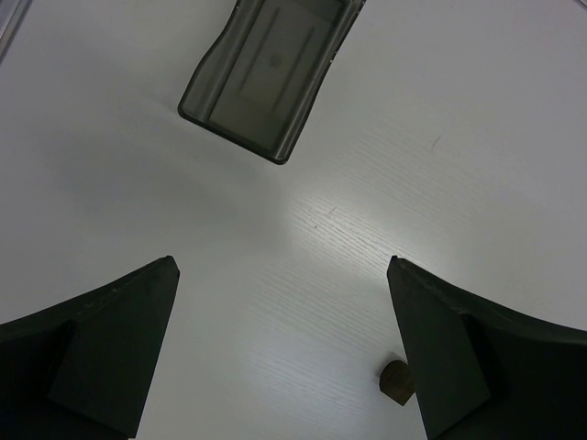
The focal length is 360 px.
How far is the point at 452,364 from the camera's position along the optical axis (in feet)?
0.297

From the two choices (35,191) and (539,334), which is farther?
(35,191)

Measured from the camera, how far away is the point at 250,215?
0.310m

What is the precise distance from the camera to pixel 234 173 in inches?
11.97

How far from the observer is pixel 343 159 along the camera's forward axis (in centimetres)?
31.5

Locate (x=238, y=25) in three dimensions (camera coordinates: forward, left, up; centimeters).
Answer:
(28.6, 4.6, 15.7)

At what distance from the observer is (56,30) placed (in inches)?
10.74

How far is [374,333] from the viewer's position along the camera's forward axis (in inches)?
13.39

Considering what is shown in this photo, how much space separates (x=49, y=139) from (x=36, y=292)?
0.414 ft

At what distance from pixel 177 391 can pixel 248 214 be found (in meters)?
0.173

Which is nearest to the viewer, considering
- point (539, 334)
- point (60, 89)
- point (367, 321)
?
point (539, 334)

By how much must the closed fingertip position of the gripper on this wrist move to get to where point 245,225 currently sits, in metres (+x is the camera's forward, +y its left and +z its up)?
(0.162, 0.038, 0.014)

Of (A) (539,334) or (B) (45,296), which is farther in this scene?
(B) (45,296)

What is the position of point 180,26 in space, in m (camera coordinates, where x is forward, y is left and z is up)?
(0.284, 0.093, 0.155)

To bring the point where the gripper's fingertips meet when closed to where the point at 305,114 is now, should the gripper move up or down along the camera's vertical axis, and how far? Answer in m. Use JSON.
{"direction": "up", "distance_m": 0.109}

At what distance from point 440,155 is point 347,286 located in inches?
5.78

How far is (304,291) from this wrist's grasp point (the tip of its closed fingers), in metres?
0.182

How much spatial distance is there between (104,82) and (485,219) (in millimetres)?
354

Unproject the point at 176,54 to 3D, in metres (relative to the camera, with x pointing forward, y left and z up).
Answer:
(0.286, 0.096, 0.133)

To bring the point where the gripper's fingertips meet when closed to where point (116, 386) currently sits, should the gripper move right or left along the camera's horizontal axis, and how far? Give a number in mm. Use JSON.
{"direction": "left", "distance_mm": 45}

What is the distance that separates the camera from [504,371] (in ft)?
0.222

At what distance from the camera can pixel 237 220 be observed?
30.9 centimetres

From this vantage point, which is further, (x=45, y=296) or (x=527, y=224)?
(x=527, y=224)

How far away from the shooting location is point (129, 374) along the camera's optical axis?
0.358 feet

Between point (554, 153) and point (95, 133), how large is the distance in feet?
1.350

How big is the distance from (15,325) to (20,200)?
0.260m

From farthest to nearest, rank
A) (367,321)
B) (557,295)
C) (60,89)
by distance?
(557,295)
(367,321)
(60,89)
